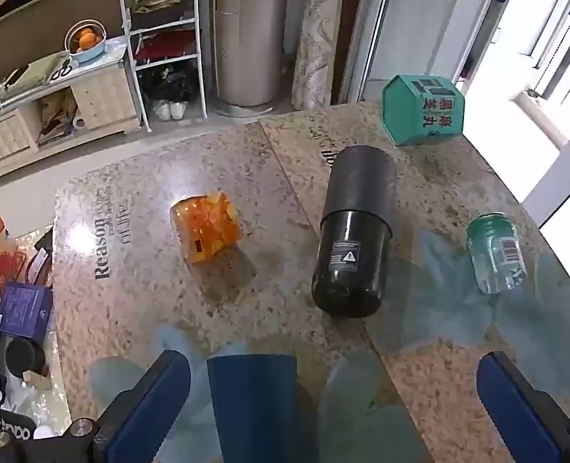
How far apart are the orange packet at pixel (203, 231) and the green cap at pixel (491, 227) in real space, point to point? about 30.5 cm
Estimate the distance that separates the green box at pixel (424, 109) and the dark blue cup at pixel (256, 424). about 40.8 cm
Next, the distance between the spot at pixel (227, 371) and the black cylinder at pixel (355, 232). about 16.2 cm
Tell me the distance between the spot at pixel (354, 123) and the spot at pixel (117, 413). about 49.7 cm
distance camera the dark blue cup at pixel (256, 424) about 21.9 cm
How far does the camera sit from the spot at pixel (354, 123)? about 50.0 cm
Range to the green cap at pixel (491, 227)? about 33.3 cm
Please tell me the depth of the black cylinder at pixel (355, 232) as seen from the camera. about 30.4 cm
